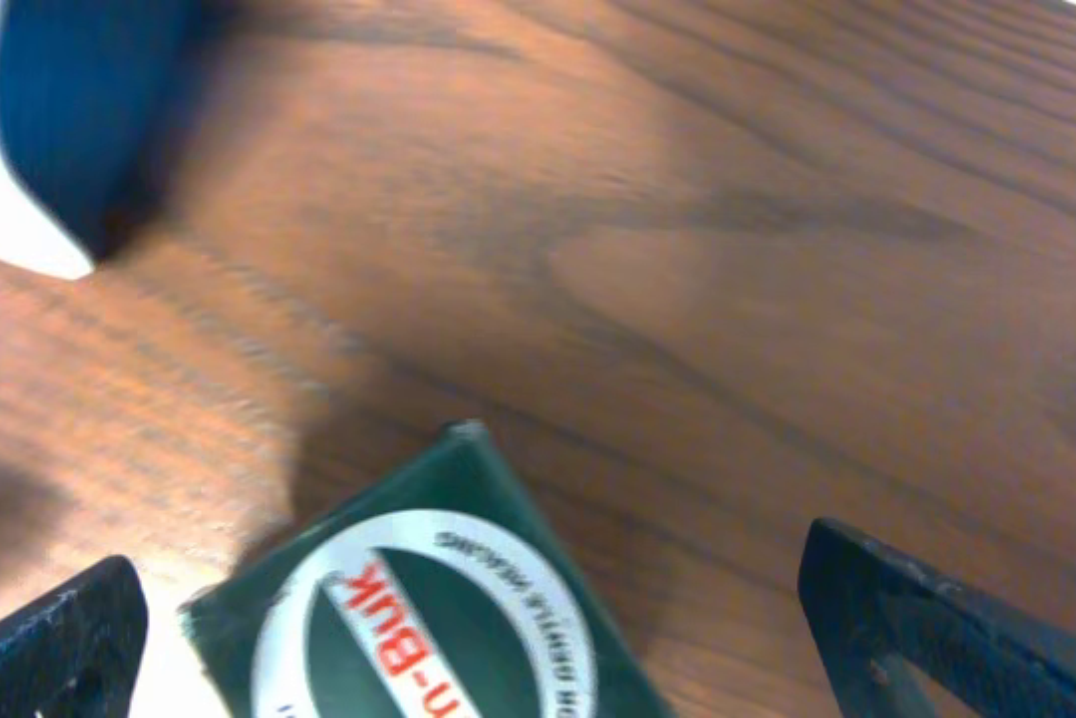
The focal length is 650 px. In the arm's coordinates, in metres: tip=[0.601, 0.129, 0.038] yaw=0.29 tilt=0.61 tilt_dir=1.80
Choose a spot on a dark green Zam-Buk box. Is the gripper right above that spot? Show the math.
Dark green Zam-Buk box: at (423, 611)
Spot straight below the gripper: (446, 579)
Offset right in the image ≈ -0.004 m
Offset up in the image ≈ -0.005 m
Image right, in the arm's axes = (cos(yaw), sin(yaw)) = (cos(0.29), sin(0.29)) = (0.958, 0.286)
Image up, in the arm's axes = (-sin(yaw), cos(yaw)) = (-0.286, 0.958)
Move = offset right * image right + offset up * image up = -0.004 * (0.958, 0.286) + (-0.005) * (-0.286, 0.958) = (-0.002, -0.006) m
Goal = tip + move = (0.601, 0.129) + (-0.002, -0.006) = (0.599, 0.123) m
Length of the move = sqrt((-0.002)^2 + (-0.006)^2) = 0.006 m
Lined up (within 0.02 m)? 0.006 < 0.02, so yes
